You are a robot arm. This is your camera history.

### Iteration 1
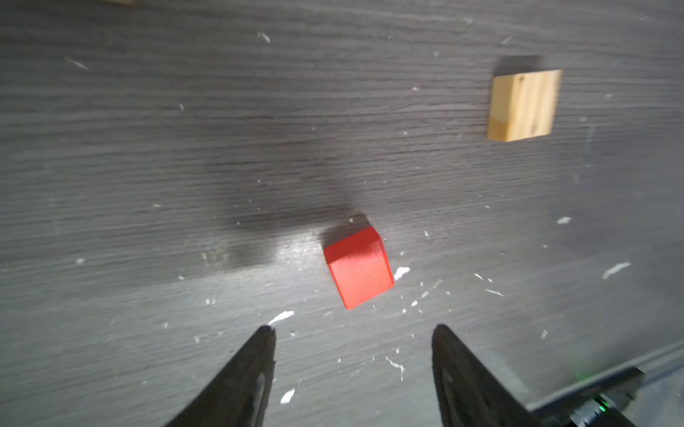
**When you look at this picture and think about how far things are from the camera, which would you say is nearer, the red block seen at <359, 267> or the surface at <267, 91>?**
Closer: the surface at <267, 91>

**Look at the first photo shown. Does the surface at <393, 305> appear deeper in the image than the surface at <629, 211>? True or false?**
False.


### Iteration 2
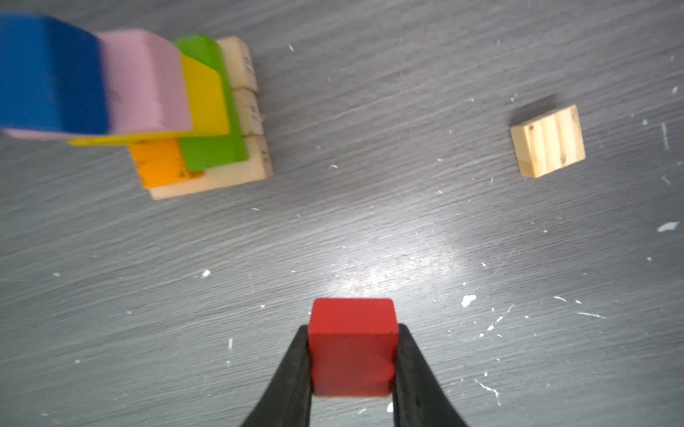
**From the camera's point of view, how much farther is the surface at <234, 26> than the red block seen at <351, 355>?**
It's 6.7 cm deeper.

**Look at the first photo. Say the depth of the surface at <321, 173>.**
11.4 cm.

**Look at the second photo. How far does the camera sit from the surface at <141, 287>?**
Maybe 17.8 cm.

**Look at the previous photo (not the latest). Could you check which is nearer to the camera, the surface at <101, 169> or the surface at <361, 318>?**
The surface at <101, 169>.

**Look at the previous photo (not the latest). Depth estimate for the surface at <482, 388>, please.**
Maybe 6.5 cm.

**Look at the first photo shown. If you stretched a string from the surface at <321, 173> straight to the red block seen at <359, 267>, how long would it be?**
roughly 4.8 cm

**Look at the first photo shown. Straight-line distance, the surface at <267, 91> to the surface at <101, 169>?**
About 6.7 cm.

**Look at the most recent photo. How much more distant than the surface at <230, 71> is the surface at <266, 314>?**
It's 4.6 cm deeper.

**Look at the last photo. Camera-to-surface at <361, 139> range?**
I'd say 15.2 cm.

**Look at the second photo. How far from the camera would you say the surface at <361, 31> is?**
It's about 14.0 cm away.

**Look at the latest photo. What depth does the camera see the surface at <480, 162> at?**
15.2 cm from the camera.

